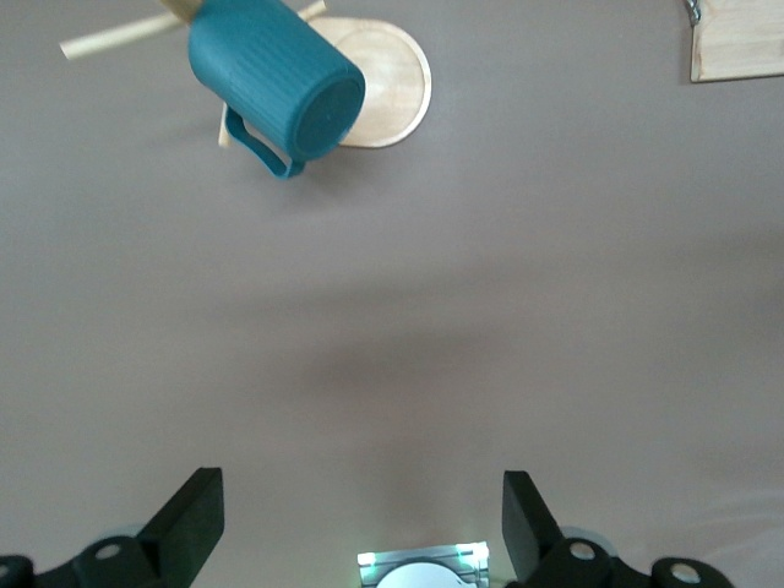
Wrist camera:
Seen from my wrist camera, is the teal cup above or below my line, and how far?
[A] up 18 cm
[B] down 18 cm
A
If the end effector travels 9 cm straight along where it's pointed, does it stop short of the teal cup?
[A] No
[B] Yes
B
The teal cup, relative to the gripper: left side or right side?
[A] left
[B] right
A
